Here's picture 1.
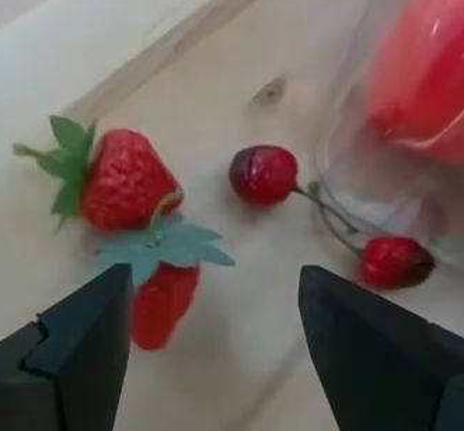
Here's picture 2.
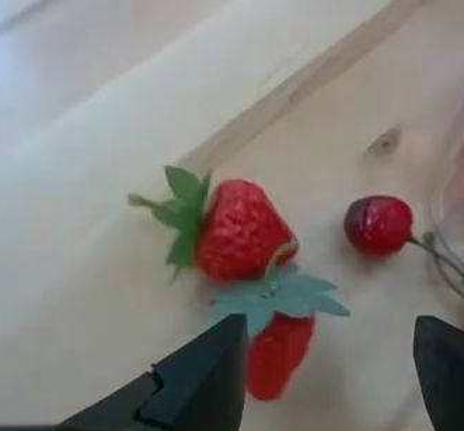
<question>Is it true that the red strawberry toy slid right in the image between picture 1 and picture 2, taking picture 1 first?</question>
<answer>yes</answer>
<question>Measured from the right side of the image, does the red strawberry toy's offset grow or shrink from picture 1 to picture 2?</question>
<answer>shrink</answer>
